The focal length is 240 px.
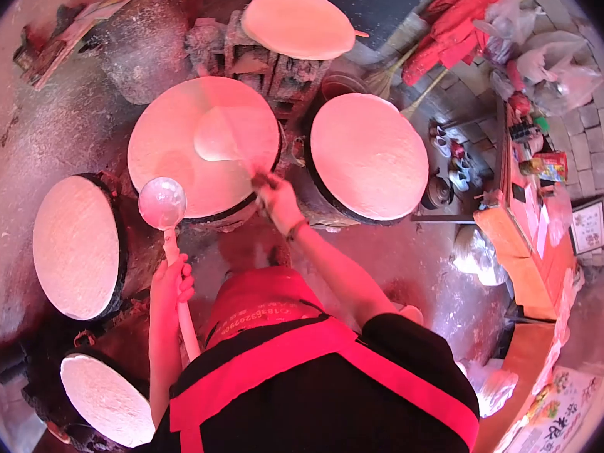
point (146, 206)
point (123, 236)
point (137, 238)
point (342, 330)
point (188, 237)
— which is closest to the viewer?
point (342, 330)

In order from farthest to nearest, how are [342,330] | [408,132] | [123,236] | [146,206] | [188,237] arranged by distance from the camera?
[188,237]
[408,132]
[123,236]
[146,206]
[342,330]

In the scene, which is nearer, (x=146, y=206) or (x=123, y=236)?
(x=146, y=206)

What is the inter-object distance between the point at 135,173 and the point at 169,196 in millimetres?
174

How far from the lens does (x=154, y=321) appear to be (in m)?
0.271

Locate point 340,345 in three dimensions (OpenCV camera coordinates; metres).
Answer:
(0.042, 0.128, 0.230)

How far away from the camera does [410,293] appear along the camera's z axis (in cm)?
159.3

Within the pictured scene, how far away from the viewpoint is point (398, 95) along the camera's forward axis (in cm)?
156.9

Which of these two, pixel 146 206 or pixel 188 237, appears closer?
pixel 146 206

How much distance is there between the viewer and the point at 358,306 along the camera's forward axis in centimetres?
38.1

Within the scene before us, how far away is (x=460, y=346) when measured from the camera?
1706mm

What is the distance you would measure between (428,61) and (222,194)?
4.668ft

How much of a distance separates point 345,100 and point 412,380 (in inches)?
26.04

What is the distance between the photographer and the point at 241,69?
732mm

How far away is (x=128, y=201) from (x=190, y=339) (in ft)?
1.571

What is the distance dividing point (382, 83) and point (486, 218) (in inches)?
44.50

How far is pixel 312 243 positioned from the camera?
0.431m

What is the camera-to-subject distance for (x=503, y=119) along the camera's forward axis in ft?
2.949

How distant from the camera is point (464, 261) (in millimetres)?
1581

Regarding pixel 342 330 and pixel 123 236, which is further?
pixel 123 236

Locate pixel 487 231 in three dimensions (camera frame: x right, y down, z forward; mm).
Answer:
(1050, 28, 1035)

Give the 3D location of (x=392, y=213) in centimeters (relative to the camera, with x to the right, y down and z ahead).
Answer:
(24.7, -3.6, 61.4)

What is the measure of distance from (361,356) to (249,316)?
26.7cm
